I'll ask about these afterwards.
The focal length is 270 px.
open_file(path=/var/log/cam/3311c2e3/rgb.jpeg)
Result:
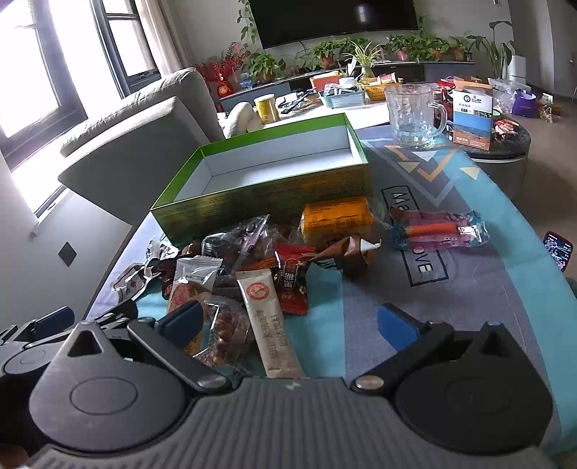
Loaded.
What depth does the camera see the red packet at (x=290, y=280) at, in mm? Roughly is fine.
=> 236 millimetres.
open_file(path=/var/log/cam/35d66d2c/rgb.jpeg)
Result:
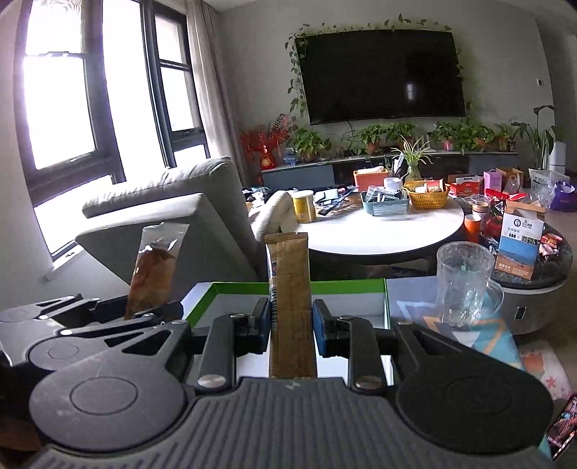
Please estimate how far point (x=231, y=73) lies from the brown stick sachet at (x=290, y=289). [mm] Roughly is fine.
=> 2847 millimetres.
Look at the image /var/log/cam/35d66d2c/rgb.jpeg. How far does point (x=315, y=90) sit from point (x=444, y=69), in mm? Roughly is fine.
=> 1323 millimetres.
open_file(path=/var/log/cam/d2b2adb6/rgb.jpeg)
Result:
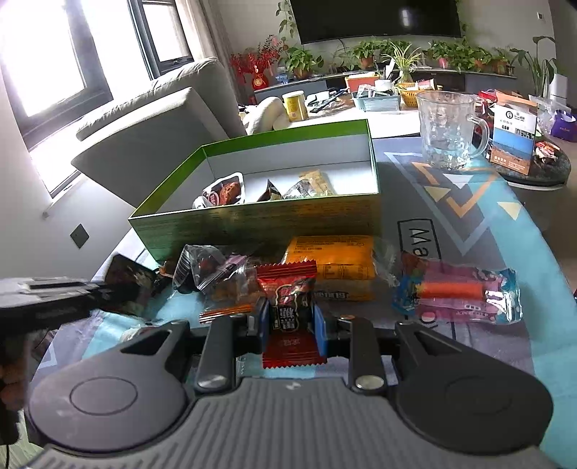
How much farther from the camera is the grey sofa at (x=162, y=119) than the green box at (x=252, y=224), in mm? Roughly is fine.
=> 335 millimetres.
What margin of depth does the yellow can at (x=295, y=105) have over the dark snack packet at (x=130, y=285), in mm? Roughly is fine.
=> 760 millimetres.
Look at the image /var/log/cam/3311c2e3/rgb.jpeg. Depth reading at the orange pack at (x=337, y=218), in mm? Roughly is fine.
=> 259 millimetres.
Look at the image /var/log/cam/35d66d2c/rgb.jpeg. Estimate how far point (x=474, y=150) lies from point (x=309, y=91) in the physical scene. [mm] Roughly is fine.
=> 1690 millimetres.
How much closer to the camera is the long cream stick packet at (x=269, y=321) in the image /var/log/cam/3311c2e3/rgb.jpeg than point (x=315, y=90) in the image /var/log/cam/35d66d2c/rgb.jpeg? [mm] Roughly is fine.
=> 2060 millimetres.
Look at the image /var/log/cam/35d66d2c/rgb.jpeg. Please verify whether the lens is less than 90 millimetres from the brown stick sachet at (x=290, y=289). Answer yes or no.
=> No.
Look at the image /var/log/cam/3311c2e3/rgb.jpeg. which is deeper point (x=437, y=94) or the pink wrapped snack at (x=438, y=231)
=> Point (x=437, y=94).
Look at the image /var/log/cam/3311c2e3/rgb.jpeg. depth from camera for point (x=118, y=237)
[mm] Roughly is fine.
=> 1314 millimetres.
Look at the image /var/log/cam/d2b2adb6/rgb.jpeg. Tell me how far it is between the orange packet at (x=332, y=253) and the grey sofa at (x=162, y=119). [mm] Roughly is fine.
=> 602 millimetres.
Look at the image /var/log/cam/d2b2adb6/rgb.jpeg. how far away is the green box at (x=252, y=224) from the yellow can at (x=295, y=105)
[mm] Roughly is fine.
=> 888 millimetres.
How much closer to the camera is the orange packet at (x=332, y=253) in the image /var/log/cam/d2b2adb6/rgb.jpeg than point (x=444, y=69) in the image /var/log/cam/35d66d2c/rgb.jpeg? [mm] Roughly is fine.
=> 1688 millimetres.
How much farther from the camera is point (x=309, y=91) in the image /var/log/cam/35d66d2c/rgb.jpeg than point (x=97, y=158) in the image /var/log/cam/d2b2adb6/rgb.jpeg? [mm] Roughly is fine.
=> 1600 millimetres.
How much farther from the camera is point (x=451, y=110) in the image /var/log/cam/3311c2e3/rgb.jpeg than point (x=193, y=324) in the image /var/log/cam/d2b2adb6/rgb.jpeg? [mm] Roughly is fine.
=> 607 millimetres.
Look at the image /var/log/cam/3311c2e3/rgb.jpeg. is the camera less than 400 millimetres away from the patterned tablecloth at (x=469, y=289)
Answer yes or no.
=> Yes.
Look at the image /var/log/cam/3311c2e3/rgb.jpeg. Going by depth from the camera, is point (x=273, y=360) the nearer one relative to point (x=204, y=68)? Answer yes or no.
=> Yes.
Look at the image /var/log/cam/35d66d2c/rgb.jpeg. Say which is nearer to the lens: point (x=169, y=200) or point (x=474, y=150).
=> Point (x=169, y=200).
